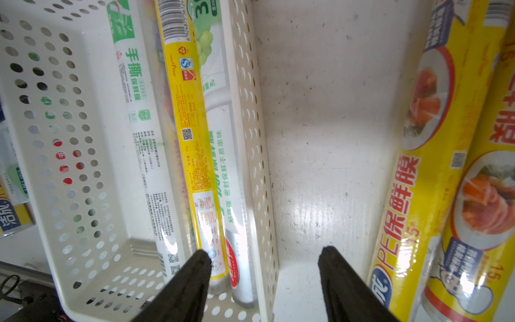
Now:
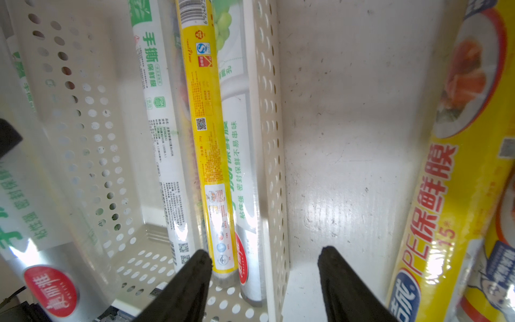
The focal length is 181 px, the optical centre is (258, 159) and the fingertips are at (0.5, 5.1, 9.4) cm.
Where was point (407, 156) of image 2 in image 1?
[381, 165]
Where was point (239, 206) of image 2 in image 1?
[227, 211]
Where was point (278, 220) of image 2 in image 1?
[265, 222]
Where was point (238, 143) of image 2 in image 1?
[224, 150]
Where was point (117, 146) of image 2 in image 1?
[98, 161]
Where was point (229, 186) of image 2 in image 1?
[217, 192]
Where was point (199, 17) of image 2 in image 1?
[182, 34]
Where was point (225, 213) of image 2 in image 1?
[214, 219]
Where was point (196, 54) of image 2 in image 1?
[180, 69]
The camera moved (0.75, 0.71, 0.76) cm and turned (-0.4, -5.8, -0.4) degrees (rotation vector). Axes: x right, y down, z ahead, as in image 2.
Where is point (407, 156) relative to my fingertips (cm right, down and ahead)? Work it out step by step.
Match in image 1: (381, 165)
Lens distortion: small
Without the rotation = (381, 165) rotated by (0.4, 5.8, 0.4) degrees = (410, 165)
Shift in y = 165 - 156 = 9 px, too small to triangulate
Depth ~ 15.1 cm
Right of the camera = (x - centre x) * depth / focal length = (407 - 258) * 15.1 / 181 = 12.4 cm
Down from the camera = (y - centre y) * depth / focal length = (156 - 159) * 15.1 / 181 = -0.3 cm
Offset = (right, down, depth) - fingertips = (12.4, -0.3, 15.1) - (0.5, 5.1, 9.4) = (11.9, -5.4, 5.7) cm
Between the fingers? no
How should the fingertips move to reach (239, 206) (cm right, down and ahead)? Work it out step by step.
Match in image 1: (227, 211)
Lens distortion: small
Without the rotation = (227, 211) rotated by (0.4, 5.8, 0.4) degrees = (245, 209)
Shift in x = 245 - 239 = 6 px, too small to triangulate
Depth ~ 16.1 cm
Right of the camera ~ -1.7 cm
Down from the camera ~ 3.9 cm
Offset = (right, down, depth) - fingertips = (-1.7, 3.9, 16.1) - (0.5, 5.1, 9.4) = (-2.2, -1.2, 6.7) cm
Between the fingers? no
